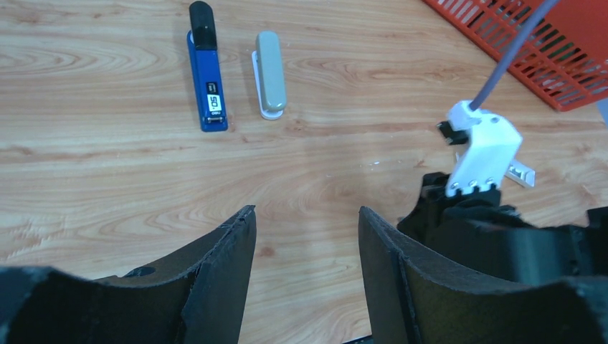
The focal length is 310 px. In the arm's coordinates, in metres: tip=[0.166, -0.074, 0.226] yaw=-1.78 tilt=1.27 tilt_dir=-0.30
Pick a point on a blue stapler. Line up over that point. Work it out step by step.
Blue stapler: at (201, 36)
Where the gripper would land: (251, 257)
Error right in the image ~ -0.082 m
Error up in the image ~ 0.239 m
Image right, in the arm's axes = (cos(yaw), sin(yaw)) = (cos(-1.78), sin(-1.78)) = (-0.208, -0.978)
Image up, in the arm's axes = (-sin(yaw), cos(yaw)) = (0.978, -0.208)
Move = error right * image right + error up * image up = -0.082 * (-0.208, -0.978) + 0.239 * (0.978, -0.208) = (0.251, 0.030) m
Target = tip + move = (0.166, -0.074) + (0.251, 0.030) = (0.417, -0.044) m
Distance to move = sqrt(0.251**2 + 0.030**2) = 0.253 m
Already lined up (within 0.02 m)? 0.253 >= 0.02, so no
